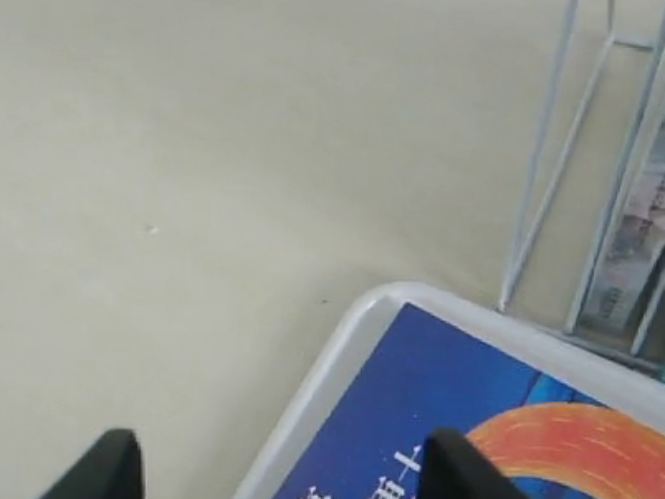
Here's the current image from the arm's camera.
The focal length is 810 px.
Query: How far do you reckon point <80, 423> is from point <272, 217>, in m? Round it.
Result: 0.14
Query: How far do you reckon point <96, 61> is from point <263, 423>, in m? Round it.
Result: 0.27
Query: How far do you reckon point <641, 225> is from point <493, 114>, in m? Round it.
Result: 0.16
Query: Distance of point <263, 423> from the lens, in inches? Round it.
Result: 15
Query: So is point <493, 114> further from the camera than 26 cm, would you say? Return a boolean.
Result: True
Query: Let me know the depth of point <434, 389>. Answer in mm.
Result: 360
